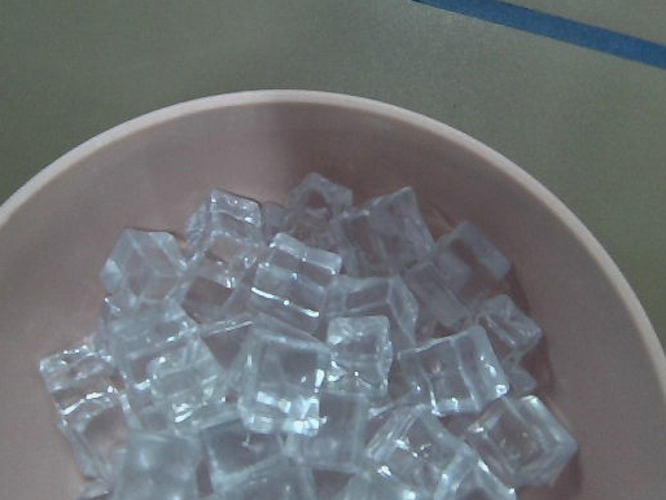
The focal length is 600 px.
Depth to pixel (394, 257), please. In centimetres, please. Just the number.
19.3
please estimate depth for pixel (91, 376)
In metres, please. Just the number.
0.200
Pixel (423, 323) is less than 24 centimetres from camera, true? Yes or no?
yes
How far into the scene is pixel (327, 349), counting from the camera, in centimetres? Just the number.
18.8
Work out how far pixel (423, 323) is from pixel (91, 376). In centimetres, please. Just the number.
11.2
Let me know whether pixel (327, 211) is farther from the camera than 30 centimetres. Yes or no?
no
